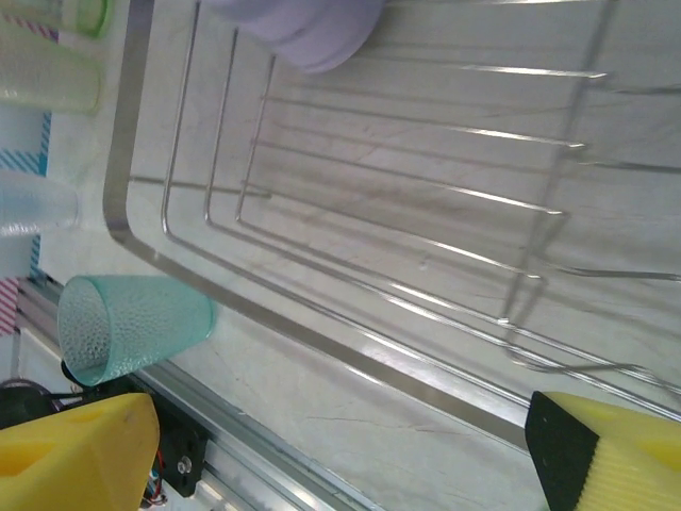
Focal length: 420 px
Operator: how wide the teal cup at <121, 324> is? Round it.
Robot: 3 inches
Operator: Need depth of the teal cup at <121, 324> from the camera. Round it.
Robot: 11 inches
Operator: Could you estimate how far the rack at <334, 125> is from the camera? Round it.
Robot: 11 inches
